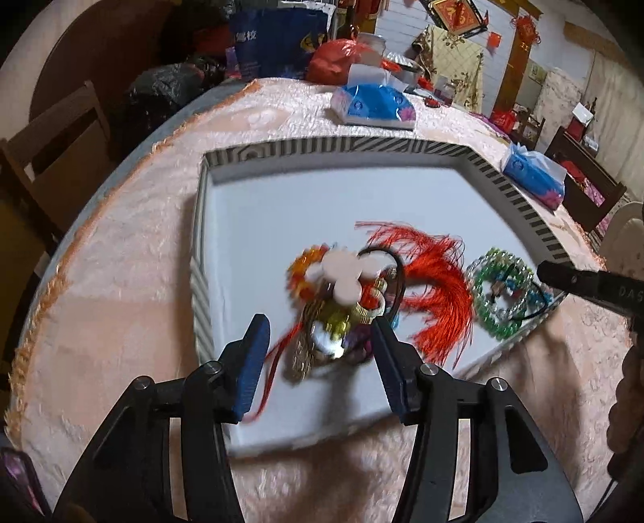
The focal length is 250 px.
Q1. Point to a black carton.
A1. I can't find the black carton in this picture.

Q2. Give the depth of the tray at (322,146) relative to the camera.
A2. 22.7 cm

Q3. At which pixel can you see any jewelry, and how far away, in cm?
A3. (350,297), 12.8 cm

